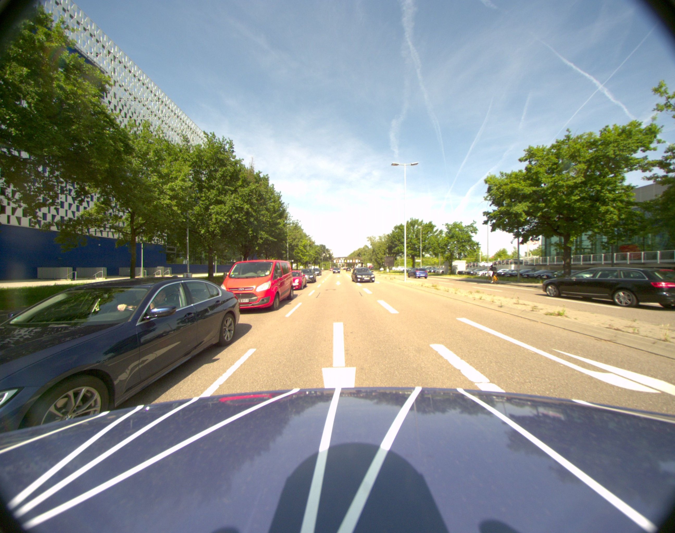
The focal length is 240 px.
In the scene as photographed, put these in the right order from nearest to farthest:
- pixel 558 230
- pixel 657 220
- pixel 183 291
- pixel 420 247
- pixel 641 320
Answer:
1. pixel 183 291
2. pixel 641 320
3. pixel 657 220
4. pixel 558 230
5. pixel 420 247

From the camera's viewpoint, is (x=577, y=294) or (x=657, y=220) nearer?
(x=577, y=294)

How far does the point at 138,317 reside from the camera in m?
3.48

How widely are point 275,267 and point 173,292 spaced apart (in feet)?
19.0

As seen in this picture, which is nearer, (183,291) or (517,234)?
(183,291)

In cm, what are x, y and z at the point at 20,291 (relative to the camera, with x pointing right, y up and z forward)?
(-1888, -133, 1408)

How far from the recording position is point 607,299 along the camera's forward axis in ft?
29.9

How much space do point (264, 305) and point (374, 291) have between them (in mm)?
8698

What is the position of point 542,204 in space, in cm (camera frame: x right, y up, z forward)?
(1767, 562, 2055)

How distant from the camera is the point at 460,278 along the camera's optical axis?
3197cm

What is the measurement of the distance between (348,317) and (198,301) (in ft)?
14.4

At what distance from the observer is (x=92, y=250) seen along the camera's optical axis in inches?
1060

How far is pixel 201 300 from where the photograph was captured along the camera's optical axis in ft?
15.7

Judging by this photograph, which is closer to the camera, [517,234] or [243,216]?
[517,234]

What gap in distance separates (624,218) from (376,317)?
18.5 meters

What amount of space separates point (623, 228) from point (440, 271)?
3335 cm

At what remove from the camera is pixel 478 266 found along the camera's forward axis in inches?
2495

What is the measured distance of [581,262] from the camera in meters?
34.9

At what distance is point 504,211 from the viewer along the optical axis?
59.8 ft

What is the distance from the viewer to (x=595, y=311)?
8237 mm

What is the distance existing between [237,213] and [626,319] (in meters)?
26.1

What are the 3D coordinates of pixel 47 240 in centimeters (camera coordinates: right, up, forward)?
(-2802, 275, 2279)

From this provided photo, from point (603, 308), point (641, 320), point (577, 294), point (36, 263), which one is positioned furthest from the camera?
point (36, 263)
